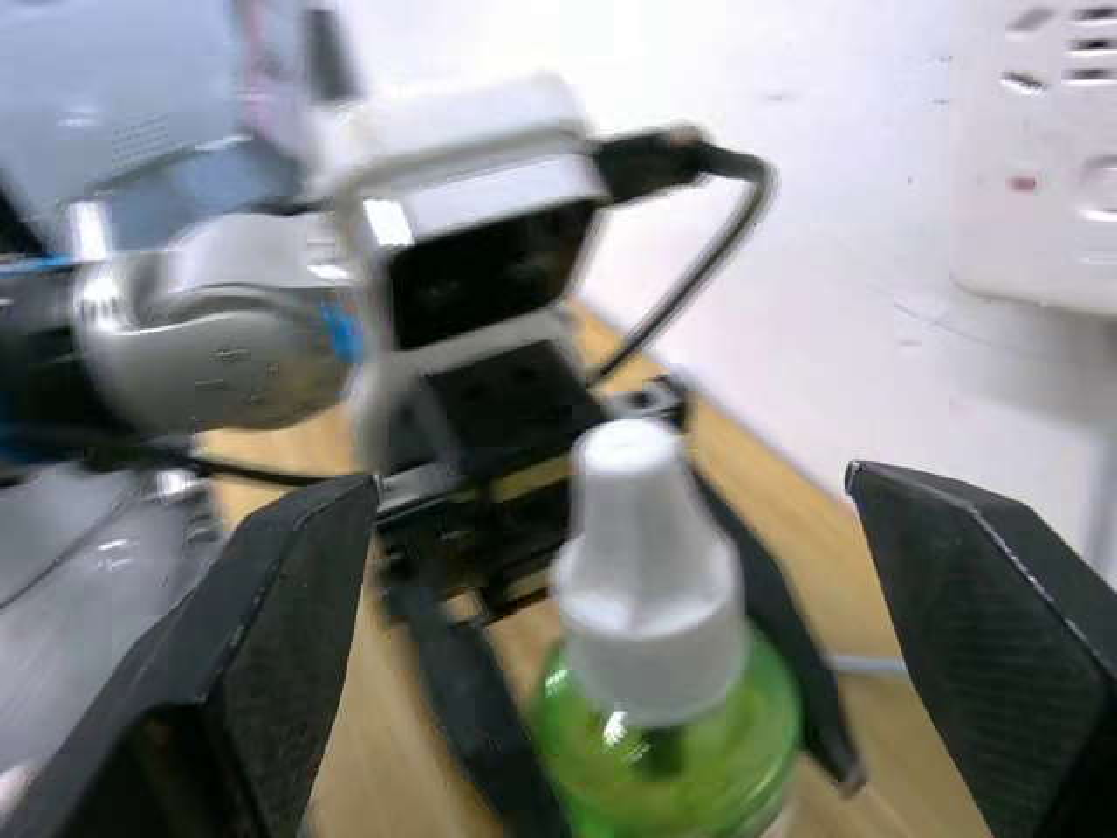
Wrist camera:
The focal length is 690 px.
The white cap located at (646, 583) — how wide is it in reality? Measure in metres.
0.029

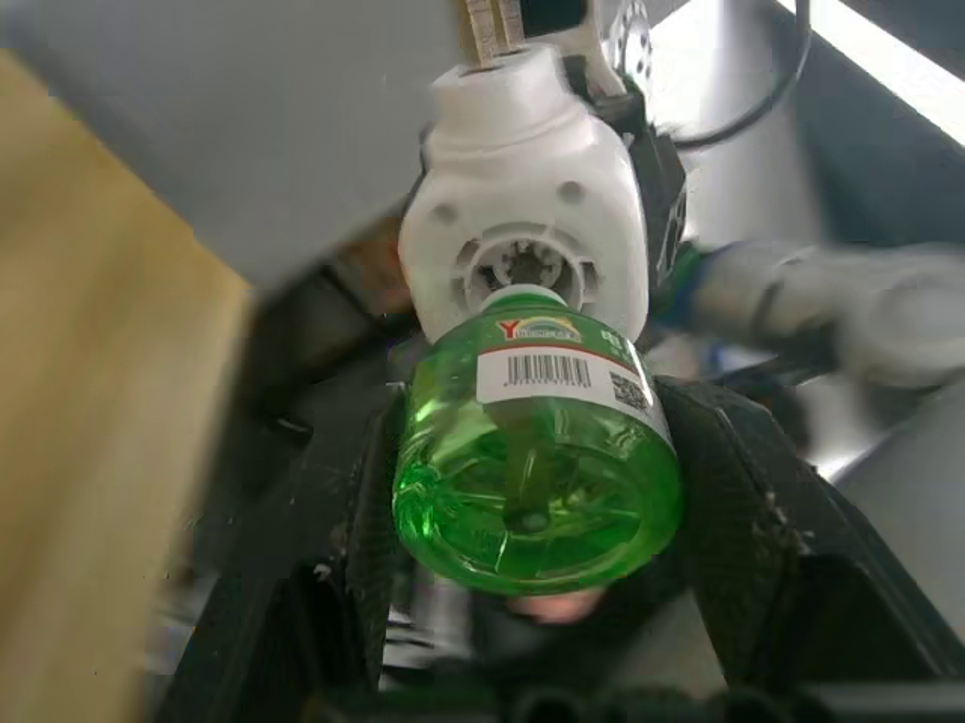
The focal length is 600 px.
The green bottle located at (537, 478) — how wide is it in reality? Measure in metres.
0.037

